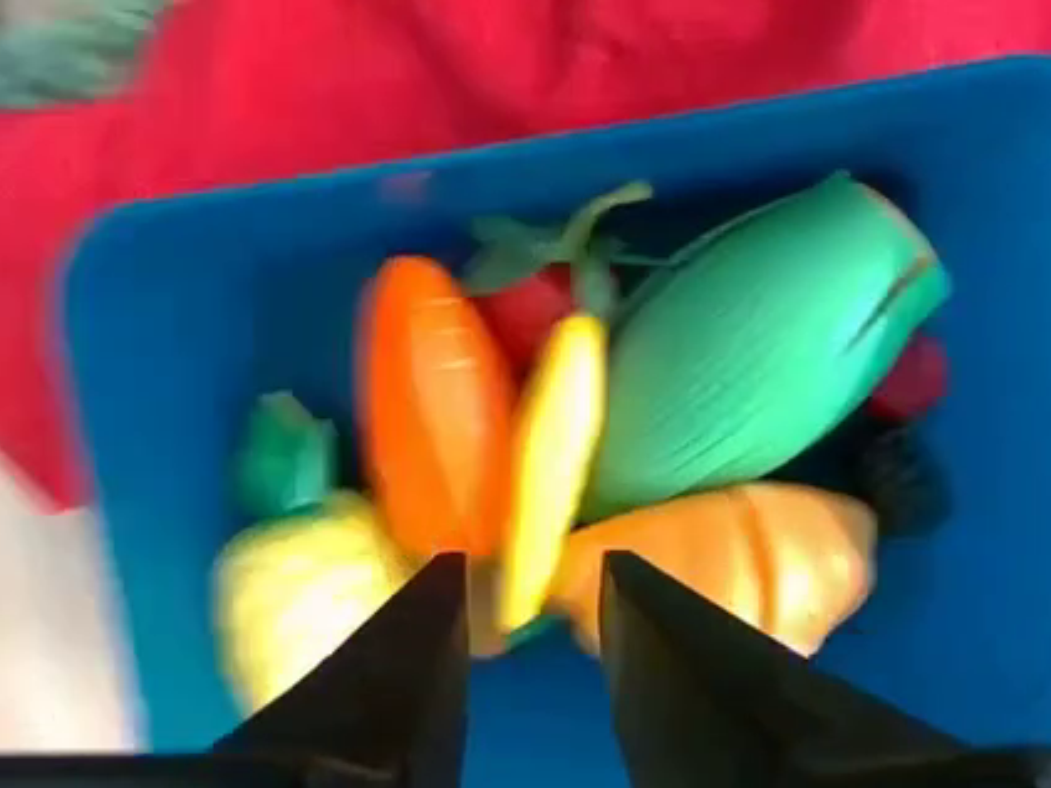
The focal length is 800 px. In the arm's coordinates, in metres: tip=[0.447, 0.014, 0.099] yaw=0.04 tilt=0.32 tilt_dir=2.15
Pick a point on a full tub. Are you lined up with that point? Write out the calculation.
Full tub: at (1047, 372)
Spot straight below the gripper: (565, 519)
Gap right in the picture ≈ 0.089 m
Gap up in the picture ≈ 0.029 m
Picture right, in the arm's axes = (cos(yaw), sin(yaw)) = (cos(0.04), sin(0.04)) = (0.999, 0.040)
Picture up, in the arm's axes = (-sin(yaw), cos(yaw)) = (-0.040, 0.999)
Move = gap right × picture right + gap up × picture up = 0.089 × (0.999, 0.040) + 0.029 × (-0.040, 0.999) = (0.088, 0.033) m
New position = tip + move = (0.447, 0.014) + (0.088, 0.033) = (0.535, 0.047) m
Length of the move = √(0.088² + 0.033²) = 0.094 m
Lined up (within 0.02 m)? 0.094 ≥ 0.02, so no
